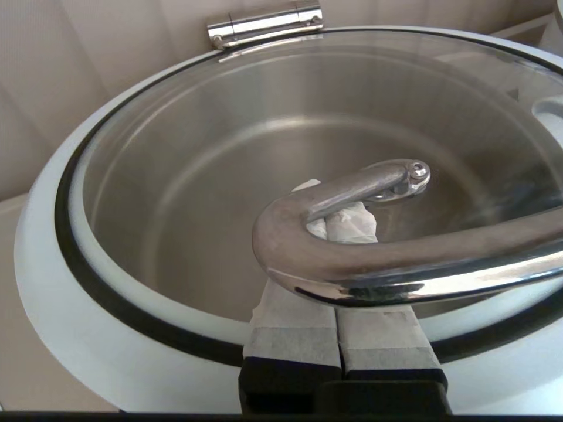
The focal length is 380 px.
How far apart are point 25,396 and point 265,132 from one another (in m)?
0.300

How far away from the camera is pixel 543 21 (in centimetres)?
48.9

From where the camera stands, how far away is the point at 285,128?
1.255 ft

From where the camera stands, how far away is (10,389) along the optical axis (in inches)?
11.68

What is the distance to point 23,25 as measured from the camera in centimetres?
32.7

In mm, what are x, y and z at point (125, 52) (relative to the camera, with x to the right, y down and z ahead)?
(-150, -153, 370)

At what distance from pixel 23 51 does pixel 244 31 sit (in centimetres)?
19.7

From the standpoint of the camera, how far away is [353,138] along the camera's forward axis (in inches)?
14.51

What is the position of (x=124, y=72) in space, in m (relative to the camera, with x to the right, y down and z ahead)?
(-0.156, -0.138, 0.383)

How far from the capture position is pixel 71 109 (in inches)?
15.23

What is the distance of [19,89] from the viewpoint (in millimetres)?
358

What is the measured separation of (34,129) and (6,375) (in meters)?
0.230

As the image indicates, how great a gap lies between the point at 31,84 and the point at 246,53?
0.662ft

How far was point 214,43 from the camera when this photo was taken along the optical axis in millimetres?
368

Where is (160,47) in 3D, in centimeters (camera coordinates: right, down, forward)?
(-11.9, -16.1, 37.8)

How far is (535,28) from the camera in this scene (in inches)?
18.73

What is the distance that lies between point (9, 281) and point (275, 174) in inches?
10.55
